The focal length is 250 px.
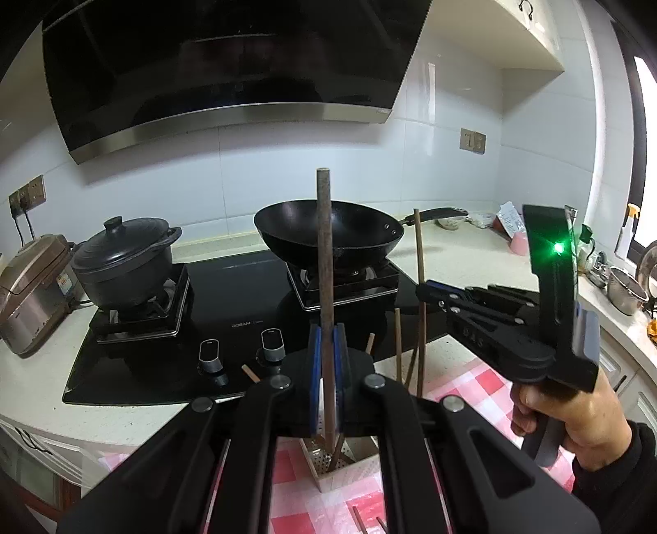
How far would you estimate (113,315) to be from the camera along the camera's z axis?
0.372m

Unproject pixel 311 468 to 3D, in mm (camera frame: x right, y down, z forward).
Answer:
(-16, 202, 200)

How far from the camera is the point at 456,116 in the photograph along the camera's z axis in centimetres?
78.1

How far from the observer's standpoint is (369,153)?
76.2 centimetres

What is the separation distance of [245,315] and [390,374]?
289mm

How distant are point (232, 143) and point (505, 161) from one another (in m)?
1.180

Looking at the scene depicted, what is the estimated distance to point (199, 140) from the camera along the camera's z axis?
57.1cm

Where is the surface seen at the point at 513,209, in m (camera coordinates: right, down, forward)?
(0.797, -0.260, 0.848)

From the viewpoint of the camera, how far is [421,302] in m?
0.243

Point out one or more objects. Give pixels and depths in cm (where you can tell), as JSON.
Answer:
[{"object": "red-and-white checked cloth", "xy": [485, 394], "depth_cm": 39.7}, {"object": "dark lidded pot", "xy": [123, 259], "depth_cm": 31.9}, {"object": "white perforated plastic utensil holder", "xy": [349, 464]}, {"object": "black glass hob", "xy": [246, 312]}, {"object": "long round dark-brown wooden chopstick", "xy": [325, 263]}]

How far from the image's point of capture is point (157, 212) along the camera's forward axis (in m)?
0.621

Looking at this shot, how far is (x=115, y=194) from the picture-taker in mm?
535

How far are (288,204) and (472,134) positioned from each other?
2.820 feet

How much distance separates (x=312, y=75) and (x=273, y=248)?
0.417m

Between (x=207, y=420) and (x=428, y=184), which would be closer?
(x=207, y=420)

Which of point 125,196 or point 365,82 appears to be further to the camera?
point 125,196

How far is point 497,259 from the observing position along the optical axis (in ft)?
2.329

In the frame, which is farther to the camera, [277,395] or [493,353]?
[493,353]
